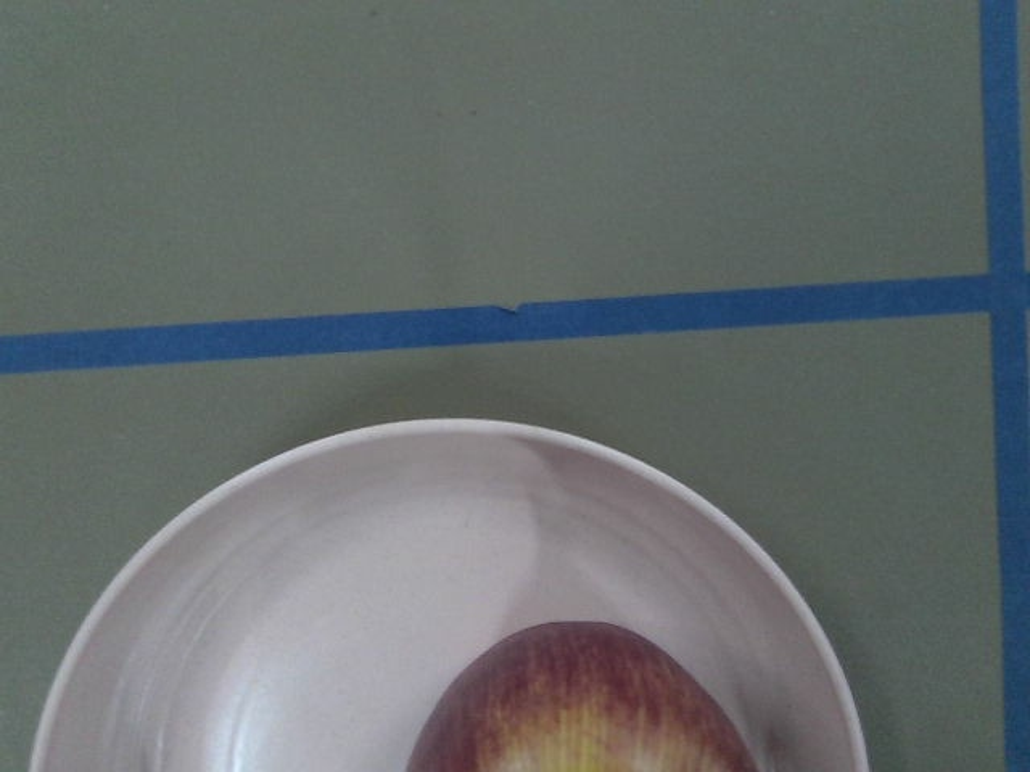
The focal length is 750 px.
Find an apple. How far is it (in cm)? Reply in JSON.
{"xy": [567, 695], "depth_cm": 15.1}
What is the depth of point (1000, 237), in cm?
19.7
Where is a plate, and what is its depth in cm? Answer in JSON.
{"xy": [287, 631], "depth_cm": 19.1}
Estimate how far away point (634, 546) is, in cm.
18.9
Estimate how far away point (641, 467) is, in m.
0.17
